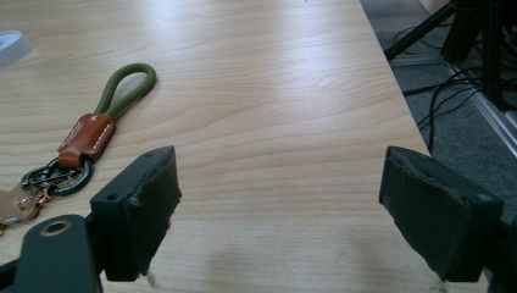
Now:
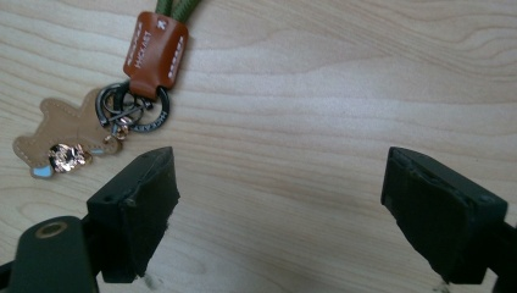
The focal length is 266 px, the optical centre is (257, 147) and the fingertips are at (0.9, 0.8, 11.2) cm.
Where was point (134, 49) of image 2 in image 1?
[71, 136]
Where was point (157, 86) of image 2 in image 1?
[83, 153]
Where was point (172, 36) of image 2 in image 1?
[101, 123]
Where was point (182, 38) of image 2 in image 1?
[109, 125]
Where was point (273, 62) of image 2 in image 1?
[179, 127]
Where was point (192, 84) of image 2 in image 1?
[114, 154]
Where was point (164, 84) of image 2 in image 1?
[88, 152]
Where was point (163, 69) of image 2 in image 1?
[89, 143]
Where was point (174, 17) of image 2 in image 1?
[105, 115]
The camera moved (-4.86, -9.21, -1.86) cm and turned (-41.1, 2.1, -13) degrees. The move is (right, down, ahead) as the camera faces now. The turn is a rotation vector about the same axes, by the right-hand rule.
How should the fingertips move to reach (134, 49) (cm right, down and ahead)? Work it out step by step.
In image 1: (71, 136)
Lens distortion: small
With the camera's turn undone = (71, 136) rotated by (41.1, -2.1, 13) degrees = (0, -189)
Shift in y = -189 - 49 = -238 px
Pixels from centre = -189 - 147 = -336 px
Depth = (focal length · move down - pixels from centre · move ahead) / shift = (266 · (-9.21) - (-336) · (-1.86)) / (-238) = (-2449.86 - 624.96) / (-238) = -3074.82 / (-238) = 12.9 cm
Right of the camera = (x - centre x) · depth / focal length = (134 - 257) · 12.9 / 266 = -6.0 cm
Down from the camera = (y - centre y) · depth / focal length = (49 - 147) · 12.9 / 266 = -4.8 cm
Offset = (right, down, depth) - fingertips = (-6.0, -4.8, 12.9) - (0.9, 0.8, 11.2) = (-6.9, -5.6, 1.7) cm
Between the fingers? no
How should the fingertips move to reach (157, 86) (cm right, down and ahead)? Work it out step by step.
In image 1: (83, 153)
Lens distortion: small
With the camera's turn undone = (83, 153) rotated by (41.1, -2.1, 13) degrees = (28, -146)
Shift in y = -146 - 86 = -232 px
Pixels from centre = -146 - 147 = -293 px
Depth = (focal length · move down - pixels from centre · move ahead) / shift = (266 · (-9.21) - (-293) · (-1.86)) / (-232) = (-2449.86 - 544.98) / (-232) = -2994.84 / (-232) = 12.9 cm
Right of the camera = (x - centre x) · depth / focal length = (157 - 257) · 12.9 / 266 = -4.8 cm
Down from the camera = (y - centre y) · depth / focal length = (86 - 147) · 12.9 / 266 = -3.0 cm
Offset = (right, down, depth) - fingertips = (-4.8, -3.0, 12.9) - (0.9, 0.8, 11.2) = (-5.7, -3.8, 1.7) cm
Between the fingers? no
